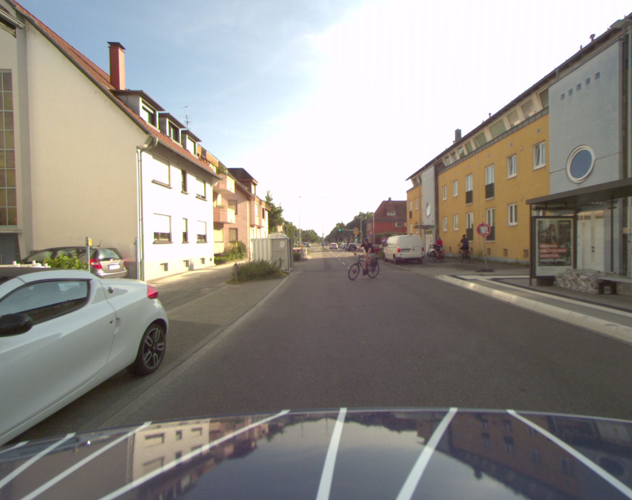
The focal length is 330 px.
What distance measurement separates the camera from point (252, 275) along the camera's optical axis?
14.8 metres

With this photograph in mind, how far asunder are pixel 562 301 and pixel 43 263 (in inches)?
581

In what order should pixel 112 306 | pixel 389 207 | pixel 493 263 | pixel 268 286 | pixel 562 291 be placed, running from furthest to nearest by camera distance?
pixel 389 207 > pixel 493 263 > pixel 268 286 > pixel 562 291 > pixel 112 306

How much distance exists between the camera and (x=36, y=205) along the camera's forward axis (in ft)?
46.6

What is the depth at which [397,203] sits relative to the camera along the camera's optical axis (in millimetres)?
69168

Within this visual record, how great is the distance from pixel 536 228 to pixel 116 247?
1536 centimetres

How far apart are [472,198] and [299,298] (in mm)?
18266

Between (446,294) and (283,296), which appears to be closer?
(446,294)

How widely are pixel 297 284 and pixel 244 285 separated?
2.21 meters

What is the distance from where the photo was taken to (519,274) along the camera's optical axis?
1322cm

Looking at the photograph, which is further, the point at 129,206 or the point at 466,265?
the point at 466,265

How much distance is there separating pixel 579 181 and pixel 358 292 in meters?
10.3

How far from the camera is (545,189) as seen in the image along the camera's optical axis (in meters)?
14.9

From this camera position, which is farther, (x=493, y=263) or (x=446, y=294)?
(x=493, y=263)

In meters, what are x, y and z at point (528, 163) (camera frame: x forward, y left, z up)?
(16.20, -11.30, 4.58)

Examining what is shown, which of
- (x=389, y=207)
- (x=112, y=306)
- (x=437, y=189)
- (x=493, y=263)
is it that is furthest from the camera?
(x=389, y=207)

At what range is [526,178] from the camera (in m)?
16.5

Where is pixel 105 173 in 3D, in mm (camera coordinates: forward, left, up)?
(13924, 8397, 3082)

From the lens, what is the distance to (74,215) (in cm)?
1411

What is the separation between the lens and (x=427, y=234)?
108 ft

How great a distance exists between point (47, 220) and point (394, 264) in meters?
18.4

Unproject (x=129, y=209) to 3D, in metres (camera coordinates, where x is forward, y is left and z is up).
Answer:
(13.92, 7.44, 1.64)

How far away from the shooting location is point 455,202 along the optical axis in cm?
2587
